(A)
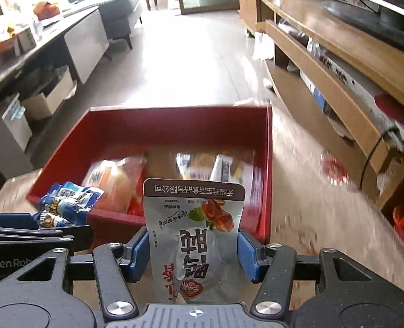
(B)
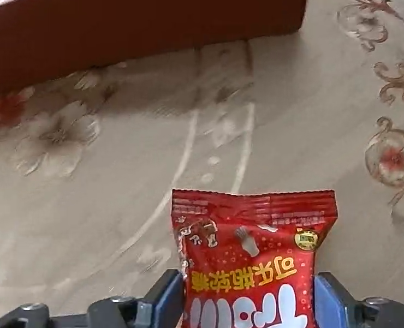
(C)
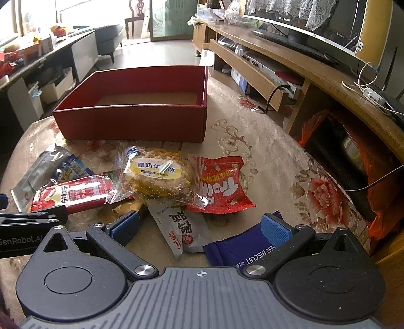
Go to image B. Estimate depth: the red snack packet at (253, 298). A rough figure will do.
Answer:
around 144 mm
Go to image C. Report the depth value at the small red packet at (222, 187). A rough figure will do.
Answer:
around 237 mm
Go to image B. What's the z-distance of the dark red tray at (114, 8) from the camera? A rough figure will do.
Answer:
around 206 mm
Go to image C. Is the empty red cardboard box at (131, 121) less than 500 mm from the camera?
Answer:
yes
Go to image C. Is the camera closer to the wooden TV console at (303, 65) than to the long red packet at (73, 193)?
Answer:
no
